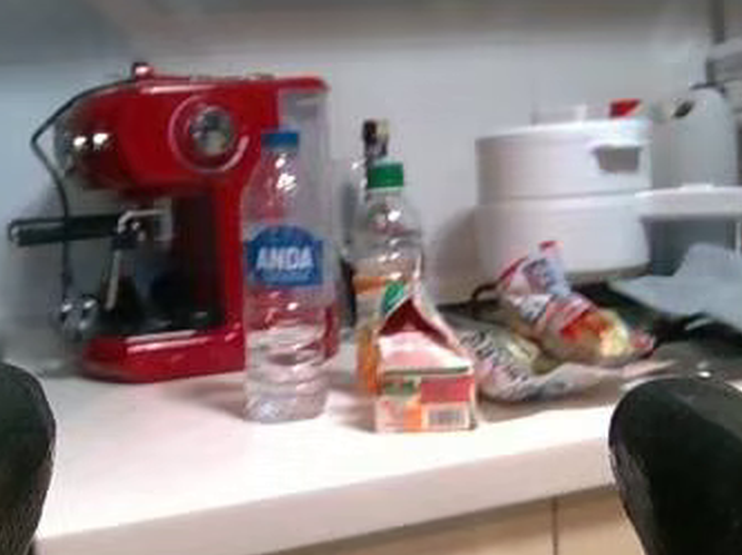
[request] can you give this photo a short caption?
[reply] cluttered counter with a red espresso machine
[request] The length of the bottle at (x=284, y=308) is what? No need to be exact.
[reply] ~8 inches
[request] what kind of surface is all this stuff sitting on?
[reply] it's all on a white countertop that looks like it's in a kitchen.
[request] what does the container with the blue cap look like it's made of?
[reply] it looks like clear plastic.
[request] open gripper how much for the bottle at (x=284, y=308)? No need to be exact.
[reply] ~2 inches
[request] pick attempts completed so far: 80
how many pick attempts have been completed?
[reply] 80 pick attempts
